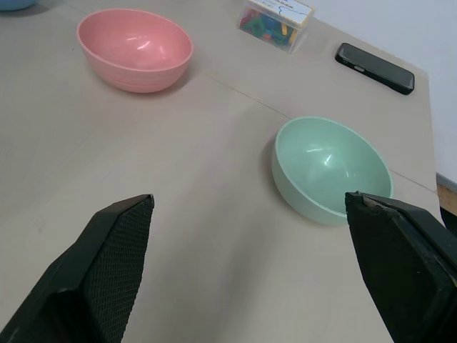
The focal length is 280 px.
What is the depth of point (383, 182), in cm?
30.6
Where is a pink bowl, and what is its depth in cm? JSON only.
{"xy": [140, 51], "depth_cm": 39.1}
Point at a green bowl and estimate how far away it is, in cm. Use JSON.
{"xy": [323, 161], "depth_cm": 35.3}
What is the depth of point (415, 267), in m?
0.063
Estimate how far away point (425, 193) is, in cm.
39.0
